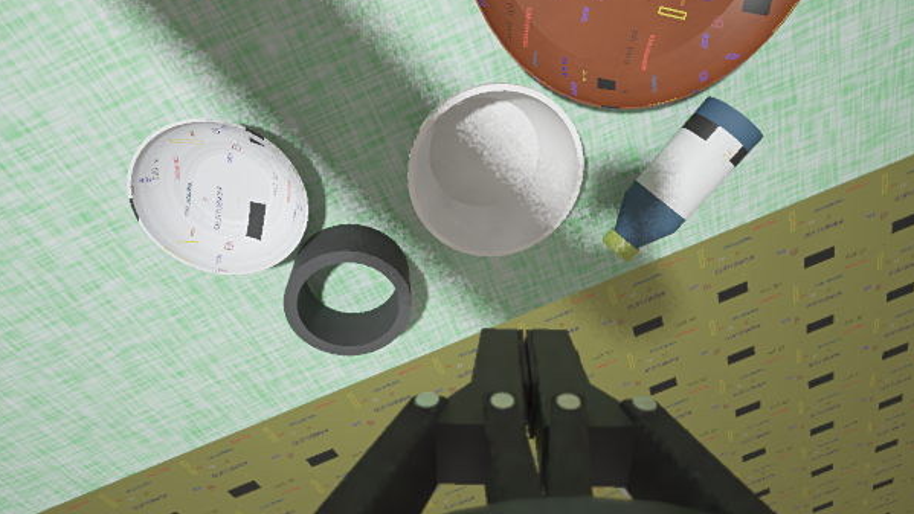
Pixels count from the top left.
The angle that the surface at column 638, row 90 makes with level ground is 46 degrees.
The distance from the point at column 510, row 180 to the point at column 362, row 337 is 17cm.
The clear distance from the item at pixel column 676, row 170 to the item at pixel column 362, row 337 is 16cm.
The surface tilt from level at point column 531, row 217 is 76 degrees.
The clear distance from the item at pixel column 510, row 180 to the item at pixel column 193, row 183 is 7cm.
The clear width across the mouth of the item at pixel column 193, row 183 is 11cm.
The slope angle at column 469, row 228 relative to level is 74 degrees.
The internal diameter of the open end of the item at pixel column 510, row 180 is 11cm.
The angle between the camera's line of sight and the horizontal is 61 degrees.
